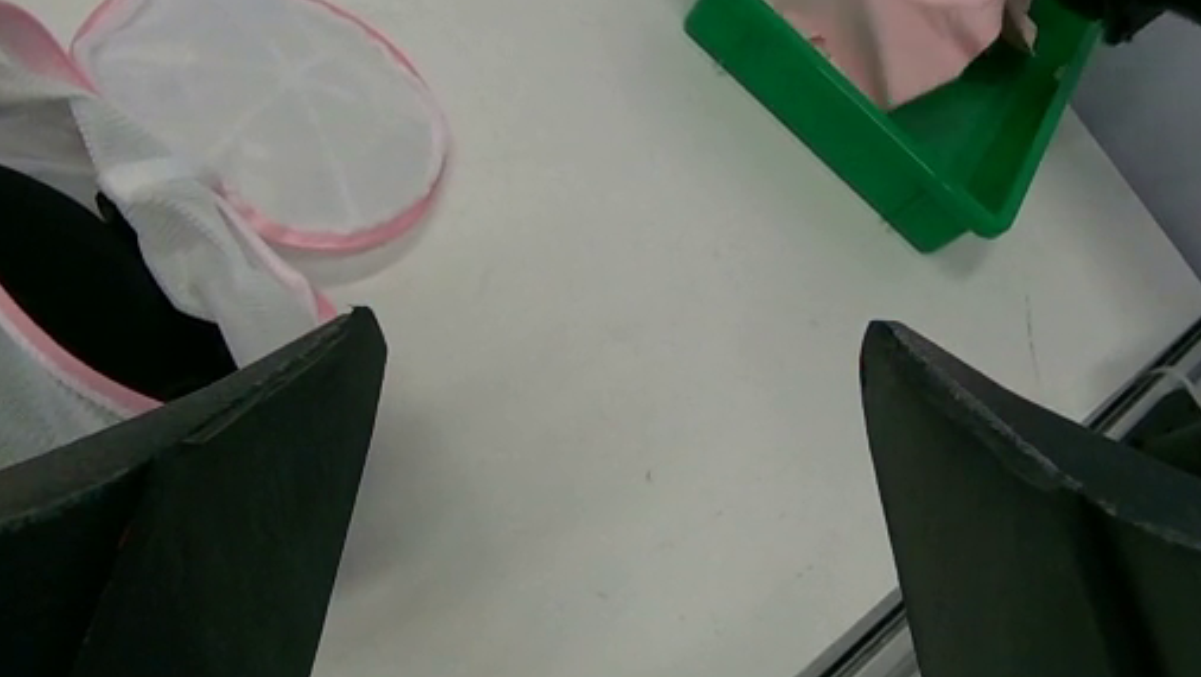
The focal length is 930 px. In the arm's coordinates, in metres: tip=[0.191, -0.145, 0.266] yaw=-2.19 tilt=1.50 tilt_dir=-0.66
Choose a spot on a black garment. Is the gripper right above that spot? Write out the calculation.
Black garment: at (103, 307)
Where the gripper would land: (317, 626)
Offset right in the image ≈ -0.097 m
Offset up in the image ≈ 0.077 m
Image right, in the arm's axes = (cos(yaw), sin(yaw)) = (cos(-2.19), sin(-2.19)) = (-0.580, -0.814)
Image up, in the arm's axes = (-sin(yaw), cos(yaw)) = (0.814, -0.580)
Move = offset right × image right + offset up × image up = -0.097 × (-0.580, -0.814) + 0.077 × (0.814, -0.580) = (0.119, 0.034) m
New position = tip + move = (0.191, -0.145) + (0.119, 0.034) = (0.310, -0.111) m
Distance to move = √(0.119² + 0.034²) = 0.124 m
Lined up (within 0.02 m)? 0.124 ≥ 0.02, so no
